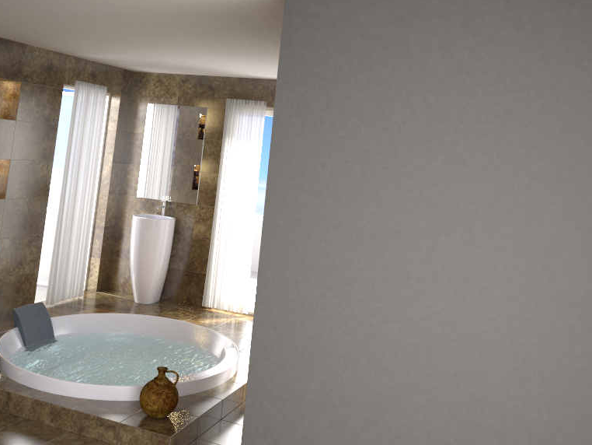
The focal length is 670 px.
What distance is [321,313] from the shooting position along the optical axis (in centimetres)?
306

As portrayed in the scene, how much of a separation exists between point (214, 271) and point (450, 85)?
500 cm

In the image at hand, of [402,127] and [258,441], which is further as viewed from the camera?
[258,441]

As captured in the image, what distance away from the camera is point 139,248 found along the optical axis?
23.9 ft

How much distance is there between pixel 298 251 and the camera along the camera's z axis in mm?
3078

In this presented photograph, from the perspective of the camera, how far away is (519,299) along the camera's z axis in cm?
279

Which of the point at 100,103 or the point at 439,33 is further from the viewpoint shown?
the point at 100,103

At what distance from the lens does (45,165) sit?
6.57 meters

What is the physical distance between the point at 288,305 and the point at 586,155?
1.40 metres

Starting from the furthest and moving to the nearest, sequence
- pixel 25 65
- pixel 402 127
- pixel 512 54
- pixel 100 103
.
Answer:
pixel 100 103 > pixel 25 65 > pixel 402 127 > pixel 512 54

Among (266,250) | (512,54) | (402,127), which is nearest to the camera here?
(512,54)

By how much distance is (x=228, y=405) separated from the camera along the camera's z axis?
4780 millimetres

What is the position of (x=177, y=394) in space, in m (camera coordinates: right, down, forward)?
(-0.71, 0.99, 4.30)

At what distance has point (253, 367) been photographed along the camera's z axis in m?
3.18

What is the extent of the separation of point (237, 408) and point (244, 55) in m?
2.63

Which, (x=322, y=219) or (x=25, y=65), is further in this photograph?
(x=25, y=65)

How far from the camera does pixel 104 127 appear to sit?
299 inches

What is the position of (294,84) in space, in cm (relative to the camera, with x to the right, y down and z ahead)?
(0, -62, 303)

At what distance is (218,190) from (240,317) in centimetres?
133

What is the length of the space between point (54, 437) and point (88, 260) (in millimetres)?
3762

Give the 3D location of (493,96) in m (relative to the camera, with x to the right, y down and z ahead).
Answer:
(0.82, -0.51, 2.75)

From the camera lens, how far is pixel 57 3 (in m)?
3.85

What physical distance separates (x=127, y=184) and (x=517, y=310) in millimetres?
5785
